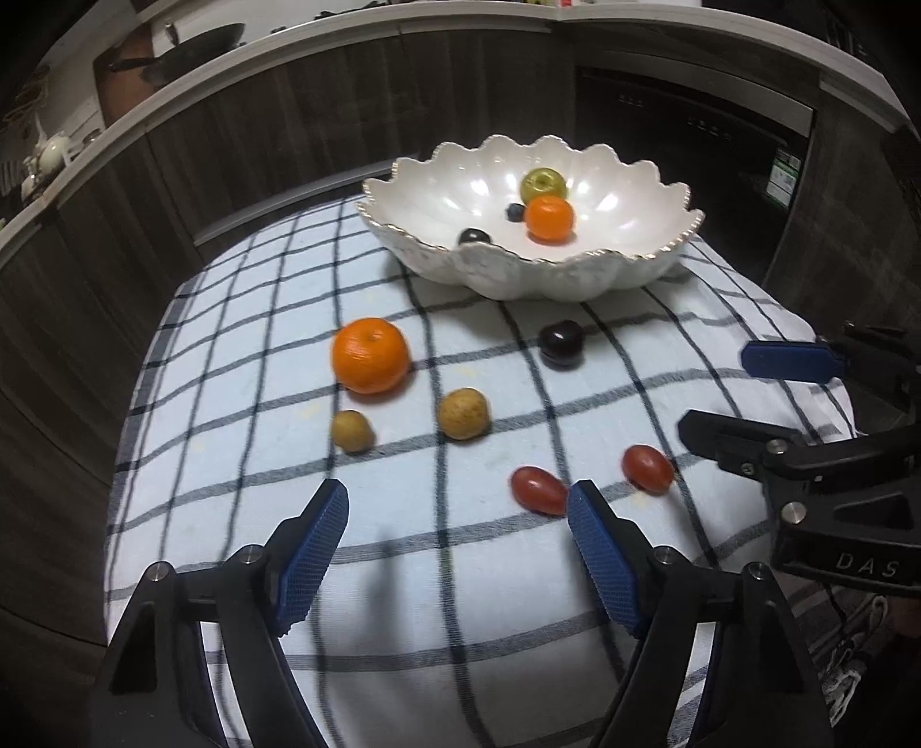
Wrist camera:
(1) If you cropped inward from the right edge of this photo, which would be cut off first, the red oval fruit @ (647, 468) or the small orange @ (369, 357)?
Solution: the red oval fruit
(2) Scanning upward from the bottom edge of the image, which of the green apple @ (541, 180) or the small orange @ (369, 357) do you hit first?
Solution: the small orange
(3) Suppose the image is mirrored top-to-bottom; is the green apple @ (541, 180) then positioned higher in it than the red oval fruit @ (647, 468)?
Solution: no
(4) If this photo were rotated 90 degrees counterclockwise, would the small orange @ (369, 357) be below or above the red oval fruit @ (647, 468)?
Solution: below
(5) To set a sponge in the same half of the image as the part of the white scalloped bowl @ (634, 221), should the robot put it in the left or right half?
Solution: right
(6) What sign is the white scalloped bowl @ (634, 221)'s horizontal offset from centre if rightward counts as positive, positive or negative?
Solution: positive
